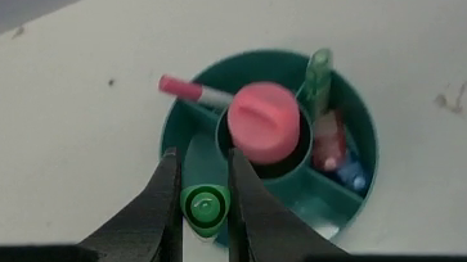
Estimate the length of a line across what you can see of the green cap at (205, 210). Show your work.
Physical size ≈ 1.3 cm
Edge pixels: (205, 184), (205, 236)
Apparent size = 236 - 184 = 52 px
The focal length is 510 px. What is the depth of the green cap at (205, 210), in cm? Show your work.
Distance from the camera = focal length * physical size / apparent size = 510 * 1.3 / 52 = 12.8 cm
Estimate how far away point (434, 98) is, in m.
0.44
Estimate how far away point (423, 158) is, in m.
0.42
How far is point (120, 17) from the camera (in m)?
0.52
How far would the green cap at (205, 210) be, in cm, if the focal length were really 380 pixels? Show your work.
Distance from the camera = focal length * physical size / apparent size = 380 * 1.3 / 52 = 9.5 cm
